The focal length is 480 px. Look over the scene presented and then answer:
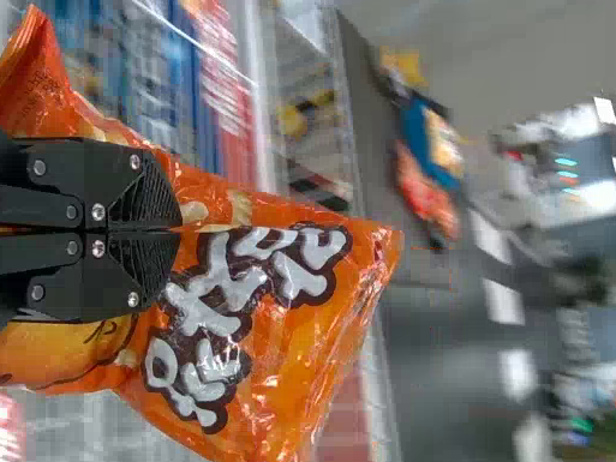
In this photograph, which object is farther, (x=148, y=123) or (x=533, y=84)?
(x=533, y=84)

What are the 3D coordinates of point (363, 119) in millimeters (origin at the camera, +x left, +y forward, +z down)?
(-148, 1257, -299)

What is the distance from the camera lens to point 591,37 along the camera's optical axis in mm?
1569

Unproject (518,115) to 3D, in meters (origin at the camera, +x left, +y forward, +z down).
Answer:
(-0.907, 1.979, -0.499)

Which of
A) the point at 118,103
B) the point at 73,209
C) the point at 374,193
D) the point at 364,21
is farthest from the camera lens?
the point at 364,21

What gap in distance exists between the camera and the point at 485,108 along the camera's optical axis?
194.2 centimetres

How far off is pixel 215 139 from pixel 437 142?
3.808 ft

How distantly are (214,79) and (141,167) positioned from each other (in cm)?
35.6

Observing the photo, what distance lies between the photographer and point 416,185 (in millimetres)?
1395

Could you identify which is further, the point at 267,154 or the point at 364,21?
the point at 364,21

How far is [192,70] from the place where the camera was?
1.532ft

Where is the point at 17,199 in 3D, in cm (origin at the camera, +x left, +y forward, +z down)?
(6.4, 10.8, -0.7)

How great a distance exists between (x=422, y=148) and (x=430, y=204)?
0.182 meters

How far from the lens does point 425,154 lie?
1.464 m

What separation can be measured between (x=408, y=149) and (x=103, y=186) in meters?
1.418

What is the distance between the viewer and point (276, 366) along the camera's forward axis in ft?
0.526

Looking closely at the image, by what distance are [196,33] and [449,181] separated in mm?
1285

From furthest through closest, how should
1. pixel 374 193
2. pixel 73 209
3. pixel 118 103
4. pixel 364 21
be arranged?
pixel 364 21, pixel 374 193, pixel 118 103, pixel 73 209

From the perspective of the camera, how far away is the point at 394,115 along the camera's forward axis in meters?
1.460

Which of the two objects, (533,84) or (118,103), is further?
(533,84)

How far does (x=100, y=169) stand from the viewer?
0.134 meters

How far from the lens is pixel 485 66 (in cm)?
174.6

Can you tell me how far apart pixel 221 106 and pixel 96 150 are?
364mm
